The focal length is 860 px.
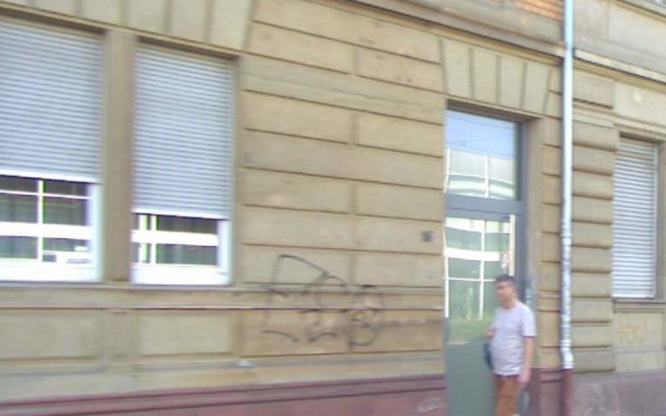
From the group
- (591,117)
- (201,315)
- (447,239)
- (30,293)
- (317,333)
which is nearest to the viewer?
(30,293)

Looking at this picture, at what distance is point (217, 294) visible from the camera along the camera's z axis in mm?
7392

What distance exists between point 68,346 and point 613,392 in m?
5.91

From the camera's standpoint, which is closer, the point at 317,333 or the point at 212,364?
the point at 212,364

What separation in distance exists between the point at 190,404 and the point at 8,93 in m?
2.60

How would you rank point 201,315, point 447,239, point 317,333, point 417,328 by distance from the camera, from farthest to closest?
point 447,239 > point 417,328 > point 317,333 > point 201,315

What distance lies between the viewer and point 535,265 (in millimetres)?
9263

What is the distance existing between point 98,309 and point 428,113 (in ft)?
11.7

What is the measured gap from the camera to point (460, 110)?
918 centimetres

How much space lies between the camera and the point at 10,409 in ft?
21.4

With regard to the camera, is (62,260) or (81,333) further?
(62,260)

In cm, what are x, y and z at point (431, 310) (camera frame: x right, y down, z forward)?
(97, 97, 842)

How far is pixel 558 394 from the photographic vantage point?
9.11 m

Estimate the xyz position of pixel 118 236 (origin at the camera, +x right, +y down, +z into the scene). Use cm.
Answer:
(-160, 22, 704)

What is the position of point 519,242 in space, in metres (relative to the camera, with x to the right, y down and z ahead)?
(2.06, 0.35, 9.36)

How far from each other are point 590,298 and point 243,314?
418cm

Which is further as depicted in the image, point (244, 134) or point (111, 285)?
point (244, 134)

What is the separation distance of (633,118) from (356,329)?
4.53 meters

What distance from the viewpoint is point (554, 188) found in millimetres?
9382

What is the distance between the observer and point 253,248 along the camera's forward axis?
7.59 metres

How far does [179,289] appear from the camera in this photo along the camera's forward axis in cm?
725

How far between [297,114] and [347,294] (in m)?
1.60

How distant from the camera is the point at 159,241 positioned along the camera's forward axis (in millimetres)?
8026
